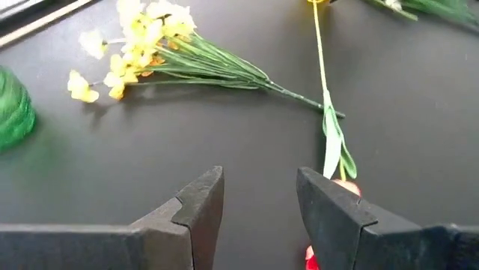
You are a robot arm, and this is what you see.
end effector to the green vase axial (centimeters) ... 12.4
the green vase L/R ... left
